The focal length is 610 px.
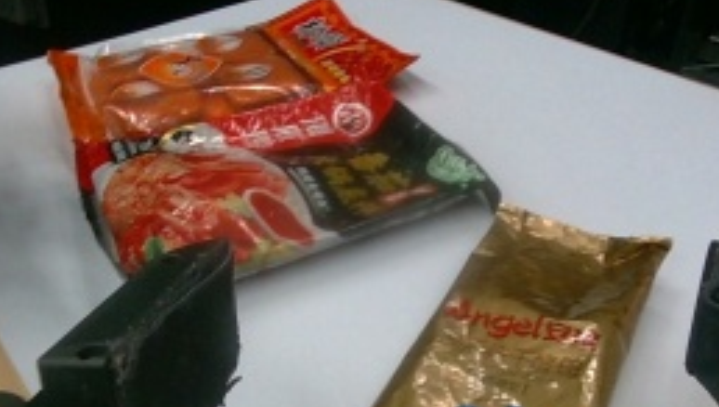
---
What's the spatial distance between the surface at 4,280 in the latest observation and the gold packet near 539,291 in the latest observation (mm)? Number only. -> 274
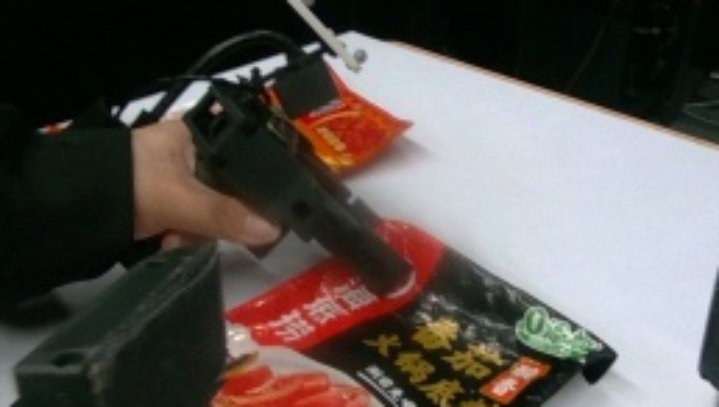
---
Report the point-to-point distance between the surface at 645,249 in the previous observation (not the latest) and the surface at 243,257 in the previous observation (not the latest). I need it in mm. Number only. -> 191
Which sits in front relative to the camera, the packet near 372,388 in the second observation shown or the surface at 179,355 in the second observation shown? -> surface at 179,355 in the second observation shown
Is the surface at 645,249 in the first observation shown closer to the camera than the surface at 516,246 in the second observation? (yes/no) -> yes
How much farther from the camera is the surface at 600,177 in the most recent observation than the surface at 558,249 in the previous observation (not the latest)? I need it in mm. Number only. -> 144
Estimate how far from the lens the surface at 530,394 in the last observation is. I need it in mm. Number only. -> 260
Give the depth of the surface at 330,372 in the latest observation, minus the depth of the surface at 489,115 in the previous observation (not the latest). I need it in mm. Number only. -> -169
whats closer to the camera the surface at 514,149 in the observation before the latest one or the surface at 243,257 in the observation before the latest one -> surface at 243,257 in the observation before the latest one
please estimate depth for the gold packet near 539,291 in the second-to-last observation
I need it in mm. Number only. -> 263
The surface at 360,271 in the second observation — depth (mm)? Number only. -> 314
